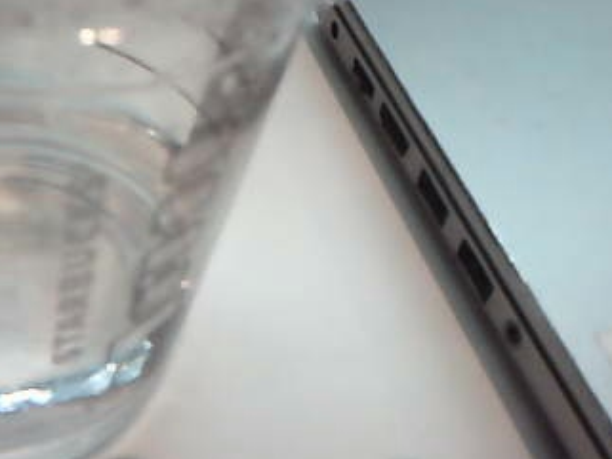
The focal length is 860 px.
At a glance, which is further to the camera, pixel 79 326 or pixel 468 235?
pixel 468 235

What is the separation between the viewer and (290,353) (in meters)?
0.17

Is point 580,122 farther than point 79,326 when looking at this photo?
Yes

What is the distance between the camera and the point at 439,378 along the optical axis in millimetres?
172

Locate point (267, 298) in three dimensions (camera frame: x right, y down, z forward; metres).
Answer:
(-0.008, 0.014, 0.177)

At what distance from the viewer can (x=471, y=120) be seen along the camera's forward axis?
195 millimetres

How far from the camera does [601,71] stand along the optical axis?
0.22m

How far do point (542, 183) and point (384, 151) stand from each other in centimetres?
4.1

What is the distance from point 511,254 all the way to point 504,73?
61 millimetres

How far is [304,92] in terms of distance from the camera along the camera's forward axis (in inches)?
8.81

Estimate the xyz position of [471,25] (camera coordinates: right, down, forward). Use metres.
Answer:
(0.044, -0.054, 0.224)

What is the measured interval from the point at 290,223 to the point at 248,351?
0.04 metres

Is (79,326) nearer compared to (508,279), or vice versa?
(79,326)

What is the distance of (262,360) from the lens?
0.546 ft

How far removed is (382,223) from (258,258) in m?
0.03

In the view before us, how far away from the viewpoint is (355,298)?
181 millimetres

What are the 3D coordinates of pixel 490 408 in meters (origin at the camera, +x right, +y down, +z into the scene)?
(0.036, 0.034, 0.169)

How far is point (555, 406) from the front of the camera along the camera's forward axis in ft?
0.53

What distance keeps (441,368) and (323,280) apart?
3.0 centimetres

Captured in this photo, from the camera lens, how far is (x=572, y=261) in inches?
6.75

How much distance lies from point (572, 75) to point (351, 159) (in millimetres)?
62
